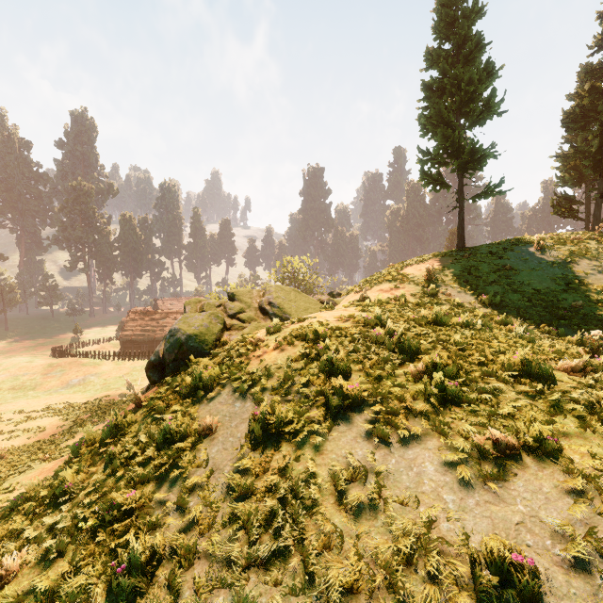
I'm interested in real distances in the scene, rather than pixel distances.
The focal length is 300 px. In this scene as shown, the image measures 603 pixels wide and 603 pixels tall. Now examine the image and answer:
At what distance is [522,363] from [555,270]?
11.2m

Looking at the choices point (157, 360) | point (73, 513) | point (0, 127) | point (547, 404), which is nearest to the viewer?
point (547, 404)

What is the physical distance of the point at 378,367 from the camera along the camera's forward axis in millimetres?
5781

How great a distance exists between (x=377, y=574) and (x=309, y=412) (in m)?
2.37

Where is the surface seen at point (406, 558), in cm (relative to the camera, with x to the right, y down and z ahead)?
(102, 249, 293)

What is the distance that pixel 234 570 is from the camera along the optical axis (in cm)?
328

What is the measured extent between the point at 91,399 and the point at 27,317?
208 ft

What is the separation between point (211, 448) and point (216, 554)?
166 centimetres

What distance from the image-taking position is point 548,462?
3555 mm

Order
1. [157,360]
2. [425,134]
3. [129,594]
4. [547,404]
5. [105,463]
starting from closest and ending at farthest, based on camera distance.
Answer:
[129,594]
[547,404]
[105,463]
[157,360]
[425,134]

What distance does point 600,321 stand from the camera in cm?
1060

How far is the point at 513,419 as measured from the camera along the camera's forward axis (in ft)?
13.9

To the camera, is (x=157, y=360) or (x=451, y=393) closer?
(x=451, y=393)

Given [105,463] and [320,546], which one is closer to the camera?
[320,546]

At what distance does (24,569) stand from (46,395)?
3714cm

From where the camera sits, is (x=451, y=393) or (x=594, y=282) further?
(x=594, y=282)

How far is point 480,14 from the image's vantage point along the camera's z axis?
1775cm

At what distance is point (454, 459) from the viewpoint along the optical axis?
150 inches

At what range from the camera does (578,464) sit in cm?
340

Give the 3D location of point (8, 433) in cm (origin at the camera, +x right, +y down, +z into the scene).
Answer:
(-2187, 987, 2247)

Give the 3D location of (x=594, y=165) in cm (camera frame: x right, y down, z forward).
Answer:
(1819, -844, 1869)

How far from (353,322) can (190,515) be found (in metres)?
5.75

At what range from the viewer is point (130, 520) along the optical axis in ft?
13.8
